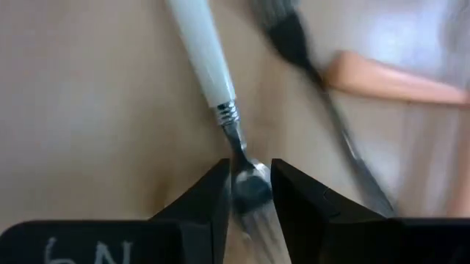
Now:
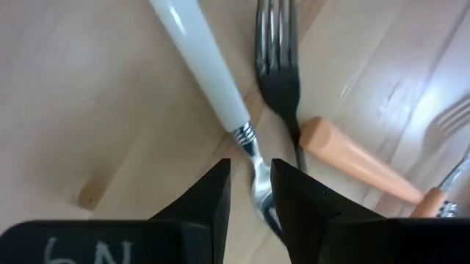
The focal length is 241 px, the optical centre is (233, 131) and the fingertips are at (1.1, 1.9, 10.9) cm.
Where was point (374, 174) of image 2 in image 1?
[411, 89]
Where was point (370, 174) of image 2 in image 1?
[406, 91]
